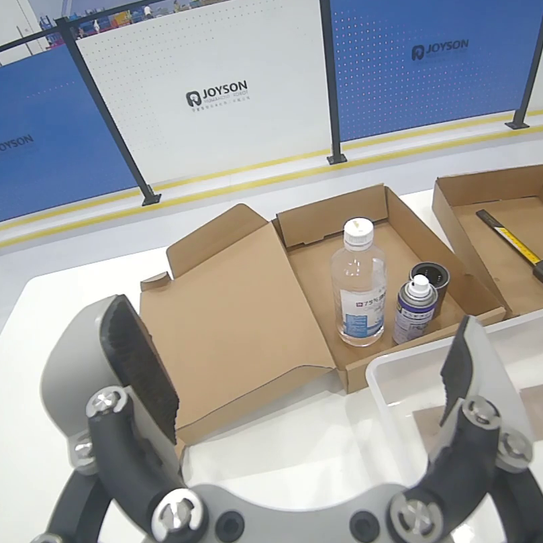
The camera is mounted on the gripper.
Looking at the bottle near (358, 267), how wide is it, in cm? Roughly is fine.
6 cm

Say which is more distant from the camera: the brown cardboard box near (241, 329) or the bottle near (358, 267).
The brown cardboard box

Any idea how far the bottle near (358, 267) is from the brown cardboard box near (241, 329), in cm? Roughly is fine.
19 cm

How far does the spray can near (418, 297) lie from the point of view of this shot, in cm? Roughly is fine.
36 cm

